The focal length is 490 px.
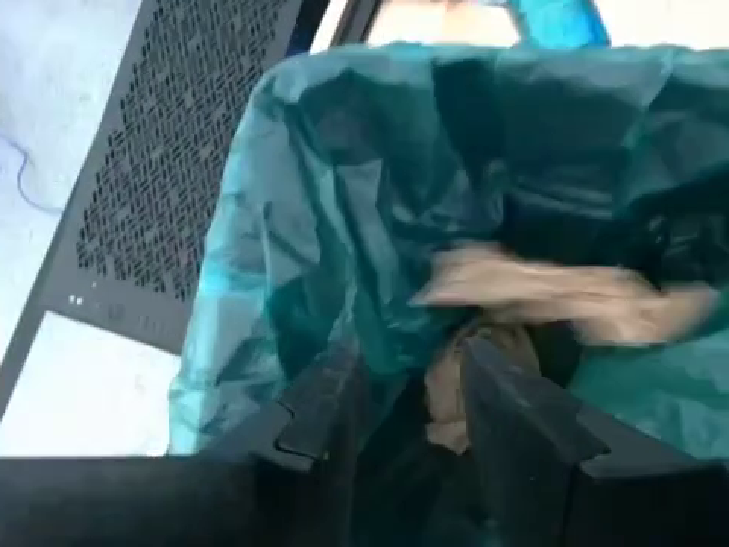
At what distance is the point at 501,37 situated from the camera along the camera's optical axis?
377 millimetres

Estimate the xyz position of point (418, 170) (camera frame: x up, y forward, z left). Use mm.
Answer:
(37, 176, -19)

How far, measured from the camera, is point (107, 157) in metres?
0.684

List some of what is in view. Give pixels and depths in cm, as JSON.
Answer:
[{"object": "brown paper scrap", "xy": [550, 292], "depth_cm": 17.3}]

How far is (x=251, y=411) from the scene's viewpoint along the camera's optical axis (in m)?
0.144

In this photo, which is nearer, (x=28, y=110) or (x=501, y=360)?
(x=501, y=360)

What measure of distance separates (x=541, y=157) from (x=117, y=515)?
0.521ft

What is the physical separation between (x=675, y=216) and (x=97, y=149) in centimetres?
72.6

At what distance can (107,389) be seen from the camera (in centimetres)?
130.6

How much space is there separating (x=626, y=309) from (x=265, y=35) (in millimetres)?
635

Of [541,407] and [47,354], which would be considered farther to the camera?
[47,354]

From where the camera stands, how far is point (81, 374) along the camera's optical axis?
4.364 feet

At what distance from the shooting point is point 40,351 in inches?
53.97

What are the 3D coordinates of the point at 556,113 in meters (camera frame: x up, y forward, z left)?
(0.048, 0.145, -0.057)

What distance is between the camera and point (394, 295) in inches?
7.43

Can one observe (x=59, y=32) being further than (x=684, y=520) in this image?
Yes

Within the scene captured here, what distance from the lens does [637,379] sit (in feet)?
0.498

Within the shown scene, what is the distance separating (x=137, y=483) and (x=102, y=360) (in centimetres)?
147.4
